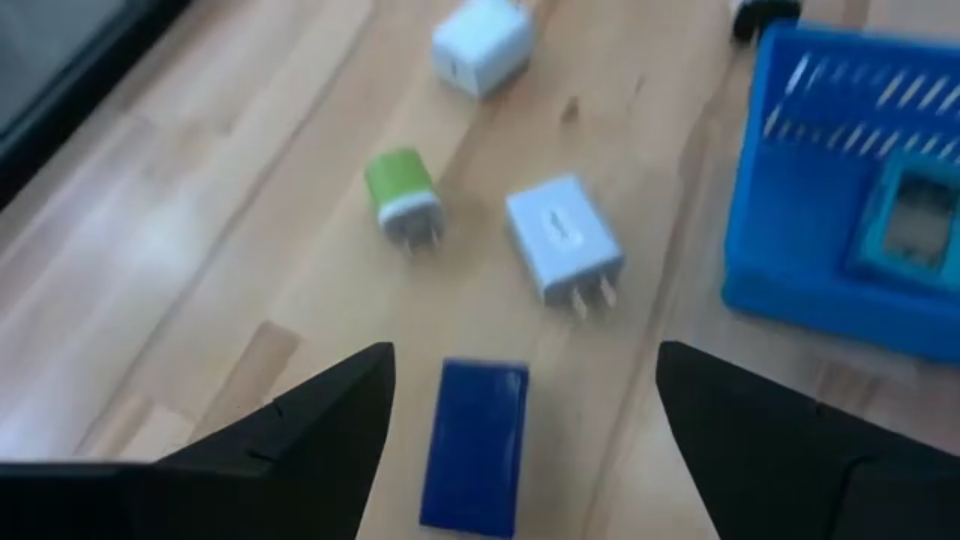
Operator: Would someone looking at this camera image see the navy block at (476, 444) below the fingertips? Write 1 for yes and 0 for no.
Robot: 1.
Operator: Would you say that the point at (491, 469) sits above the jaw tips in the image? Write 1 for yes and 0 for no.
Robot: 0.
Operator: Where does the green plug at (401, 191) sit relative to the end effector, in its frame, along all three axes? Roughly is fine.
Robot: Roughly 2 in to the left, 1 in up and 5 in forward.
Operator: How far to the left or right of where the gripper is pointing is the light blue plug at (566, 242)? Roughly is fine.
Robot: I'd say 1 in to the right.
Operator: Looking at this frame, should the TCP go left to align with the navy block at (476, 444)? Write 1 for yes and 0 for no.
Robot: 1
